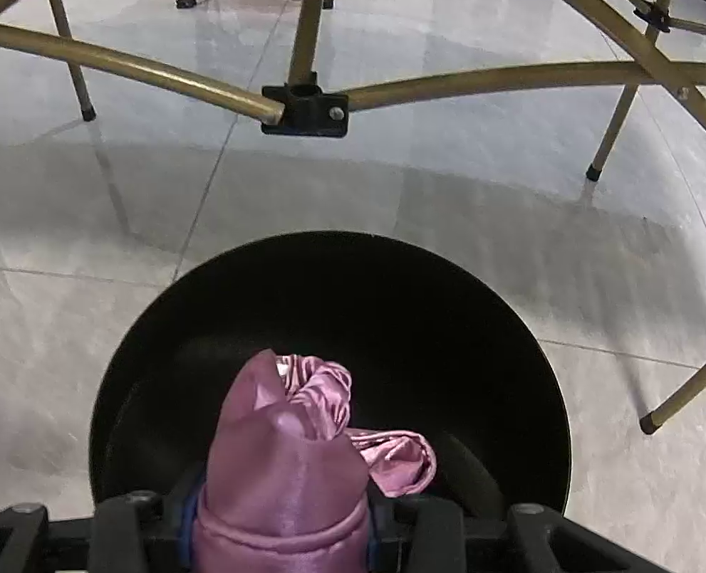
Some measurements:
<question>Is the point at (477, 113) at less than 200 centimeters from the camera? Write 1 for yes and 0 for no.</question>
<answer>1</answer>
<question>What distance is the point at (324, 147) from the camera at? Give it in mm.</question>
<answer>753 millimeters</answer>
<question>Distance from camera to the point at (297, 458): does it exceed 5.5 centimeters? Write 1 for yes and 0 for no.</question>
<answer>1</answer>
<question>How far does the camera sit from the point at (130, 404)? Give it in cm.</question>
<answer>23.5 centimeters</answer>
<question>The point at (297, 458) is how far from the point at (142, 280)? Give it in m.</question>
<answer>0.547 meters</answer>
